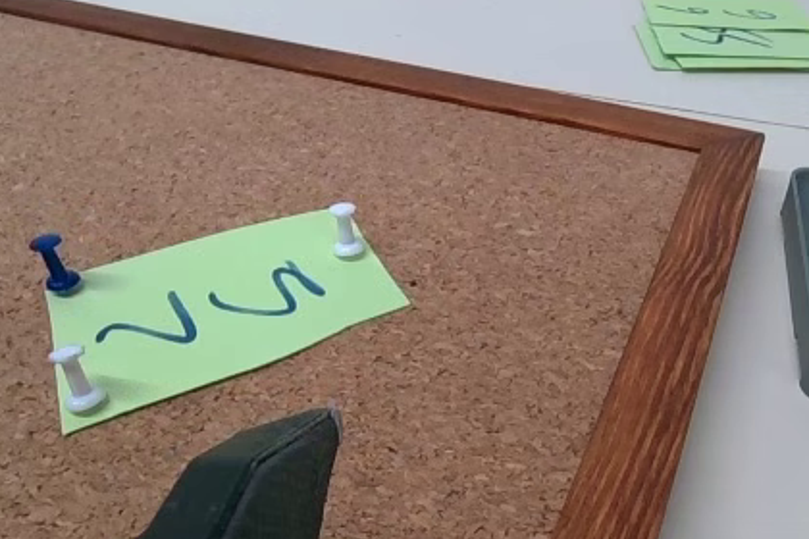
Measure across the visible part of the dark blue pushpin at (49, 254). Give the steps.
Real size ≈ 1.5 cm
Endpoints: (40, 234), (68, 293)
Size in the image = √((68 − 40)² + (293 − 234)²) = 65 px
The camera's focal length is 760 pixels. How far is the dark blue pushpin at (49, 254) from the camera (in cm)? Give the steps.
Distance from the camera = focal length × real size / size in the image = 760 × 1.5 / 65 = 17.5 cm
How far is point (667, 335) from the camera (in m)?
0.177
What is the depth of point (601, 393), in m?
0.166
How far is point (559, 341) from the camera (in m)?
0.177
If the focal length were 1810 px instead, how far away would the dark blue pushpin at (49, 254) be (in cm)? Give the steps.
Distance from the camera = focal length × real size / size in the image = 1810 × 1.5 / 65 = 41.8 cm
